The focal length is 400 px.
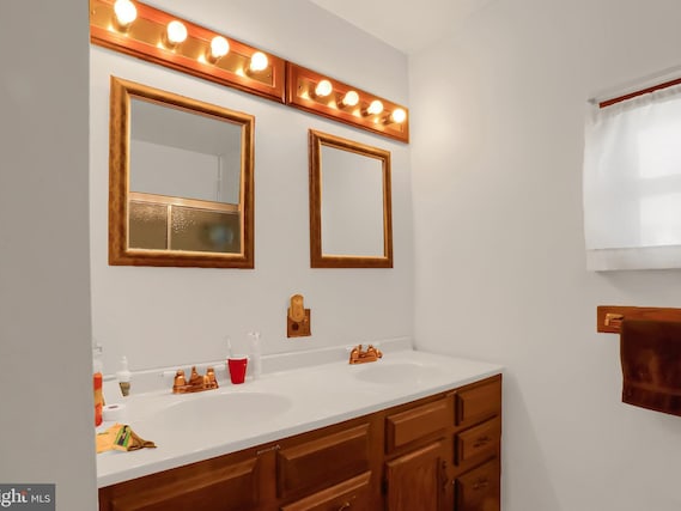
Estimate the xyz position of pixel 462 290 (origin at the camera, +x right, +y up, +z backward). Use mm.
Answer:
(626, -177, -2001)

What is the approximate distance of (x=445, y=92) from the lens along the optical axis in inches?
82.9

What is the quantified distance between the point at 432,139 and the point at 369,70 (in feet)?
1.67

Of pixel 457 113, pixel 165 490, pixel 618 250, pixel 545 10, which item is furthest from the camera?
pixel 457 113

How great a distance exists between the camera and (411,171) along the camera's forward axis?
230cm

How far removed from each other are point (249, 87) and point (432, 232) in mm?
1168

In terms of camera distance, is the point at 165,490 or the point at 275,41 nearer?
the point at 165,490

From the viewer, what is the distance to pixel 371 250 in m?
2.09

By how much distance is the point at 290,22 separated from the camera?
6.01 feet

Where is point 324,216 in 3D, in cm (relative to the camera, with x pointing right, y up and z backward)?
(-7, 19, -192)

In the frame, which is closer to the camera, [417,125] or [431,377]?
[431,377]

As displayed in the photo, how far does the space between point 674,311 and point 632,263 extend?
0.20m

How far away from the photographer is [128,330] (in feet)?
4.54

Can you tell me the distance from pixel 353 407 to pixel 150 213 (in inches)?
38.6

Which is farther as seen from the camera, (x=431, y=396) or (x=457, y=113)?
(x=457, y=113)

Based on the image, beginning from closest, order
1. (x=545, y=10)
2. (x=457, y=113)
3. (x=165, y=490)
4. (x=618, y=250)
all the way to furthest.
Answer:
(x=165, y=490) < (x=618, y=250) < (x=545, y=10) < (x=457, y=113)

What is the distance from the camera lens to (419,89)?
2252 millimetres

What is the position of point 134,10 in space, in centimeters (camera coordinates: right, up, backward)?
(-70, 84, -138)

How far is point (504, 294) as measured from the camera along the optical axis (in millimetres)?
1826

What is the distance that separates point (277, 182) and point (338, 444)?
43.1 inches

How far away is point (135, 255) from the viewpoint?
54.8 inches

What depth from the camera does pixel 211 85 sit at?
1.60 m

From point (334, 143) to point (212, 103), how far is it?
0.61m
